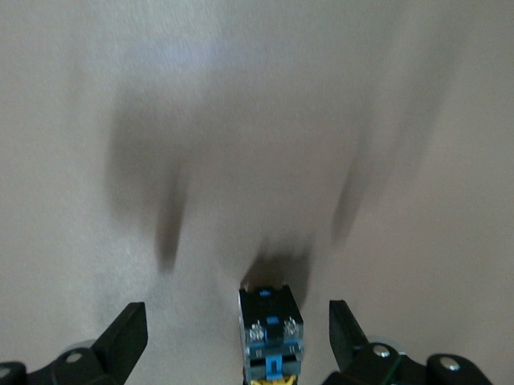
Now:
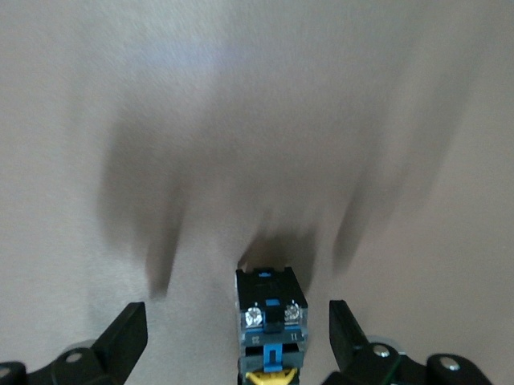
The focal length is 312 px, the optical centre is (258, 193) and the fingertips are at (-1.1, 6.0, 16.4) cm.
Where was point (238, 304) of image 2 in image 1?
[242, 321]
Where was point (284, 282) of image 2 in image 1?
[282, 300]
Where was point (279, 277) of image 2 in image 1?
[277, 295]
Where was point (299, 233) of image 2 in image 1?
[294, 254]
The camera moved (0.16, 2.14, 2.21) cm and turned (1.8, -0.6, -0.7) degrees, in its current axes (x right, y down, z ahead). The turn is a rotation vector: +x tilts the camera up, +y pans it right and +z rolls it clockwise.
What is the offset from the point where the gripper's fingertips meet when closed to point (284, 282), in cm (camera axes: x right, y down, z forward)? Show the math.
Match in image 1: (282, 300)
Lens distortion: small
Corrected for the turn = (282, 300) rotated by (-1.8, 0.6, 0.7) degrees = (284, 311)
Shift in y = 311 - 282 = 29 px
Pixels from centre = 311 - 193 = 118 px
Depth = (focal length · move down - pixels from centre · move ahead) / shift = (312 · 2.14 - 118 · 2.21) / 29 = (667.68 - 260.78) / 29 = 406.9 / 29 = 14.0 cm
Right of the camera = (x - centre x) · depth / focal length = (284 - 258) · 14.0 / 312 = 1.2 cm
Down from the camera = (y - centre y) · depth / focal length = (282 - 193) · 14.0 / 312 = 4.0 cm
From the fingertips = (right, down, depth) - fingertips = (1.2, 4.0, 14.0) - (-1.1, 6.0, 16.4) = (2.3, -2.0, -2.4) cm
Between the fingers? no
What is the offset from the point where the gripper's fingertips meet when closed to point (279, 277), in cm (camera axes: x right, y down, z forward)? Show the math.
Match in image 1: (277, 295)
Lens distortion: small
Corrected for the turn = (277, 295) rotated by (-1.8, 0.6, 0.7) degrees = (279, 306)
Shift in y = 306 - 277 = 29 px
Pixels from centre = 306 - 193 = 113 px
Depth = (focal length · move down - pixels from centre · move ahead) / shift = (312 · 2.14 - 113 · 2.21) / 29 = (667.68 - 249.73) / 29 = 417.95 / 29 = 14.4 cm
Right of the camera = (x - centre x) · depth / focal length = (279 - 258) · 14.4 / 312 = 1.0 cm
Down from the camera = (y - centre y) · depth / focal length = (277 - 193) · 14.4 / 312 = 3.9 cm
From the fingertips = (right, down, depth) - fingertips = (1.0, 3.9, 14.4) - (-1.1, 6.0, 16.4) = (2.1, -2.1, -2.0) cm
Between the fingers? no
